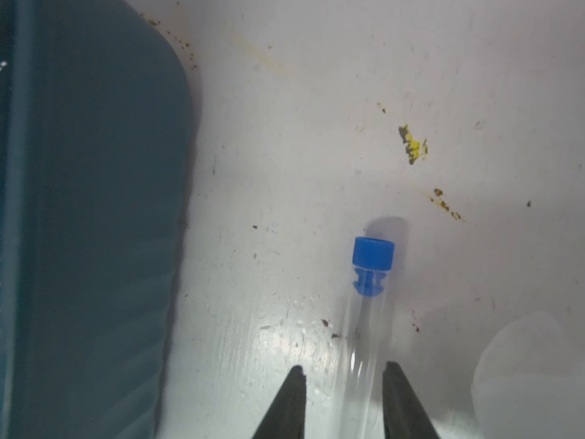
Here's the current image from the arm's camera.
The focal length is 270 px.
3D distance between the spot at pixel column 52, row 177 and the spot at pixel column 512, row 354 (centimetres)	15.2
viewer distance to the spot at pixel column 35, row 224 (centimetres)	7.7
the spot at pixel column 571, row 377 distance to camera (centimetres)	7.9
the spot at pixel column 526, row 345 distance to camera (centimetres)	8.4
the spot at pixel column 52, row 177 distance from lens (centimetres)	7.9
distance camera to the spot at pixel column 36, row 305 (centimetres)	7.9
